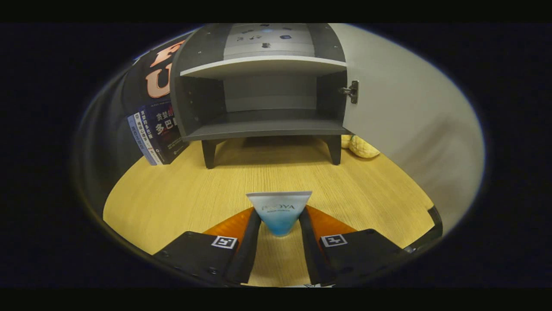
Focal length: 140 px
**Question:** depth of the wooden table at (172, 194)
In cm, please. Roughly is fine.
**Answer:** 23 cm

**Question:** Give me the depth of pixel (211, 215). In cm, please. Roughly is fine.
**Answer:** 19 cm

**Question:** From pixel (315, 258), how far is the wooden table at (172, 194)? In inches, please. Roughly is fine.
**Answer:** 12 in

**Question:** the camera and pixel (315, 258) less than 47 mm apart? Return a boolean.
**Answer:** False

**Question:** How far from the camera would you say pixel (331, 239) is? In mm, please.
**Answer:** 74 mm

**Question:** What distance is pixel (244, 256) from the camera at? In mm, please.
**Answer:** 65 mm

